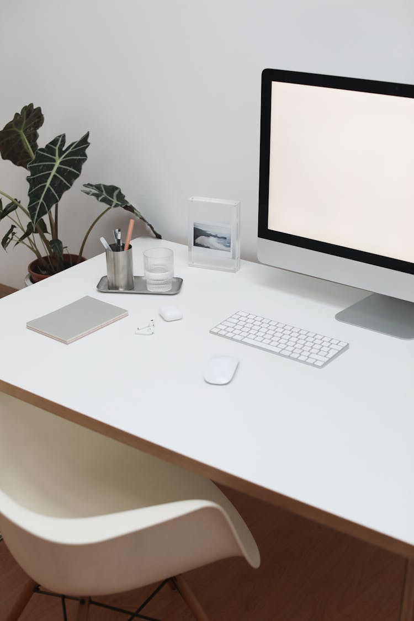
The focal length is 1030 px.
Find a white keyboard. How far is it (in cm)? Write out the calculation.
Location: (280, 339)
Edges: (216, 325), (341, 353)
Apparent span = √((341 − 216)² + (353 − 325)²) = 128 px
Physical span ≈ 25.5 cm
Distance = focal length × physical span ÷ apparent span = 1030 × 25.5 ÷ 128 = 205.2 cm
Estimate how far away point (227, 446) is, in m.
1.750
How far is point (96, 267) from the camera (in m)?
2.397
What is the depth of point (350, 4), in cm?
216.5
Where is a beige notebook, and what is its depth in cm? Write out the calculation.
Location: (77, 319)
Edges: (31, 329), (126, 311)
Apparent span = √((126 − 31)² + (329 − 311)²) = 97 px
Physical span ≈ 20.1 cm
Distance = focal length × physical span ÷ apparent span = 1030 × 20.1 ÷ 97 = 213.4 cm
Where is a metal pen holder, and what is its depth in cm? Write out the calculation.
Location: (120, 269)
Edges: (115, 244), (121, 291)
Apparent span = √((121 − 115)² + (291 − 244)²) = 47 px
Physical span ≈ 10.3 cm
Distance = focal length × physical span ÷ apparent span = 1030 × 10.3 ÷ 47 = 225.7 cm
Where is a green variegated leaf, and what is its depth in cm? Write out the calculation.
Location: (54, 174)
Edges: (30, 218), (86, 133)
Apparent span = √((86 − 30)² + (218 − 133)²) = 102 px
Physical span ≈ 24.9 cm
Distance = focal length × physical span ÷ apparent span = 1030 × 24.9 ÷ 102 = 251.4 cm
